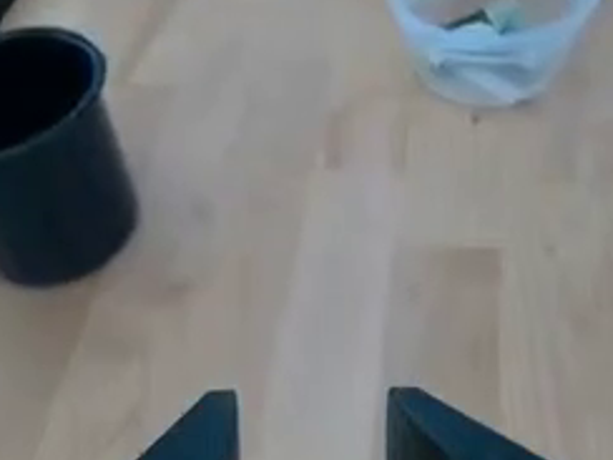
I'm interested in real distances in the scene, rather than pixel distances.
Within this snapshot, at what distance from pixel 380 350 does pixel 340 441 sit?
4.7 cm

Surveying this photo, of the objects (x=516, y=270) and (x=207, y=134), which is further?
(x=207, y=134)

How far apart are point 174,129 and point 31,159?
0.453 ft

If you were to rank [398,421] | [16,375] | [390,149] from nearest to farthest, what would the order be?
[398,421]
[16,375]
[390,149]

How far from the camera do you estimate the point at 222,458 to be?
82mm

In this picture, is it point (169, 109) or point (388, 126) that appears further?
point (169, 109)

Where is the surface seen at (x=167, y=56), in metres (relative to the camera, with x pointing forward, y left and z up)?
(0.523, 0.091, 0.111)

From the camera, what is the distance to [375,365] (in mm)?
345

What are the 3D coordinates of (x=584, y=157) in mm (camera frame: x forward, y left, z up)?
(417, -135, 35)

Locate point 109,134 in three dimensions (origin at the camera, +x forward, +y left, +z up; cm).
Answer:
(38.2, 9.4, 4.5)

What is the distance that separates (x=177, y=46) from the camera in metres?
0.531

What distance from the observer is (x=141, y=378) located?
13.88 inches

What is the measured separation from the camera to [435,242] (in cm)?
39.0

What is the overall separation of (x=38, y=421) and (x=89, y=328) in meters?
0.051

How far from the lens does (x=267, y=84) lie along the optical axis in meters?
0.491

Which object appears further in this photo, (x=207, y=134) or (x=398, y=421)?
(x=207, y=134)

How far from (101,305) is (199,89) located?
6.59 inches

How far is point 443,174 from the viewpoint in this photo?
1.380ft

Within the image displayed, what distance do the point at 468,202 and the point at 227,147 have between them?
136 millimetres

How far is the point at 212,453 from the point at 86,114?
296 mm

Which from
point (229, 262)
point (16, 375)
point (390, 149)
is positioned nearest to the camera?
point (16, 375)

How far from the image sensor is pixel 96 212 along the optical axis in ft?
1.266

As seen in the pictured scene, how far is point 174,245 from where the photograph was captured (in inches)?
16.06
